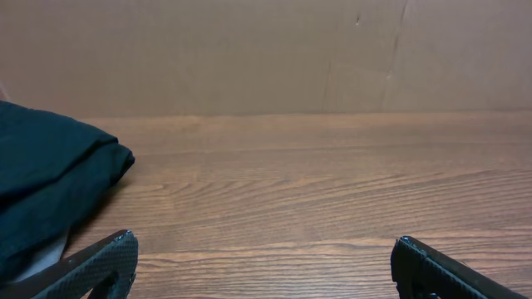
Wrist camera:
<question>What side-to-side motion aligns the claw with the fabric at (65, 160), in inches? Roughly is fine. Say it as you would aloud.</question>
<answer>Nine inches left.</answer>
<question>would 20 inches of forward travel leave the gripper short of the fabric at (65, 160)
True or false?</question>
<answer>False.</answer>
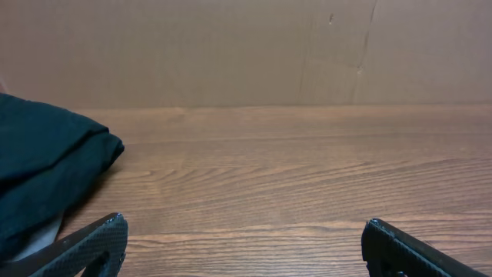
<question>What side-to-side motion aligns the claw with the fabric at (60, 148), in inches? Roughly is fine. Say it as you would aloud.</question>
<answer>Nine inches left.</answer>
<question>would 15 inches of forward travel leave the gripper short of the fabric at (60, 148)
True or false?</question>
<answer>False.</answer>
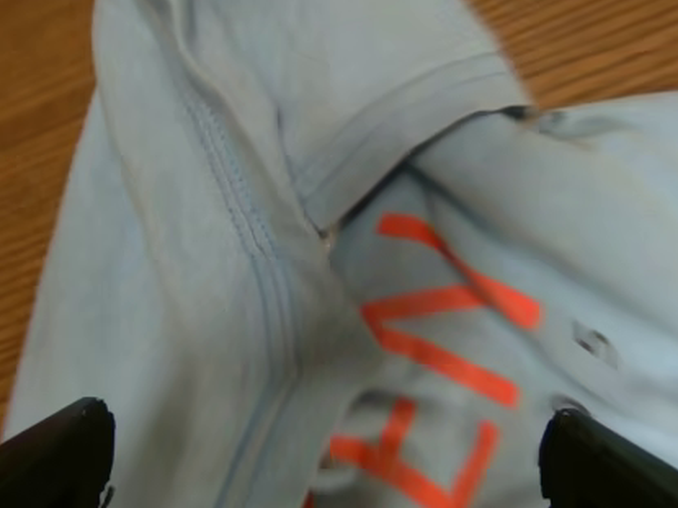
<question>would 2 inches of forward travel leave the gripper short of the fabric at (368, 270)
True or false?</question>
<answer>True.</answer>
